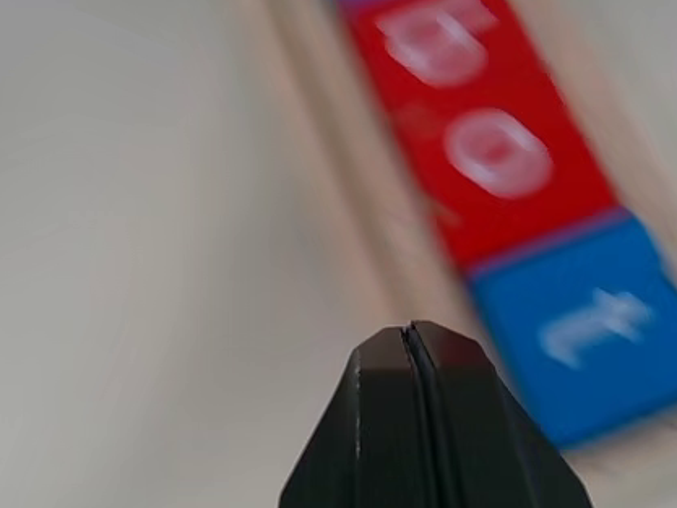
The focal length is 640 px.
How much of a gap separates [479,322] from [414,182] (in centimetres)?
2.7

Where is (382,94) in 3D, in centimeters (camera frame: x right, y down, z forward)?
(0.8, -2.9, 12.0)

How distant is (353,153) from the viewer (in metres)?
0.120

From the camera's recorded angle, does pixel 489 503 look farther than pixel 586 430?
No

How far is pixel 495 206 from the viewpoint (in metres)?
0.109

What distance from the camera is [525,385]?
0.096 metres

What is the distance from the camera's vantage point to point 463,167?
0.113 metres

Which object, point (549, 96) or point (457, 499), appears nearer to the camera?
point (457, 499)

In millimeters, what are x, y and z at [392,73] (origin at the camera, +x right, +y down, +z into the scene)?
(10, -33, 121)

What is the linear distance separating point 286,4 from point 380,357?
0.084 m

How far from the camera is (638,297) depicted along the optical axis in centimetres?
10.2

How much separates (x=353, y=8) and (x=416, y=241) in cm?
4.8

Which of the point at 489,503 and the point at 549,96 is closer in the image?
the point at 489,503

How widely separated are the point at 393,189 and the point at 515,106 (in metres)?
0.026

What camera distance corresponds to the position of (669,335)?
0.323 feet

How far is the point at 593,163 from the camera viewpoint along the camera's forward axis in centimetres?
11.1

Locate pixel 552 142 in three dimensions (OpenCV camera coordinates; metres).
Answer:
(0.038, -0.020, 0.112)

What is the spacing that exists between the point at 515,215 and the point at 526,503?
60mm

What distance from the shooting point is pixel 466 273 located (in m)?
0.108

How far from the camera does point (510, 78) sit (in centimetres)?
11.7
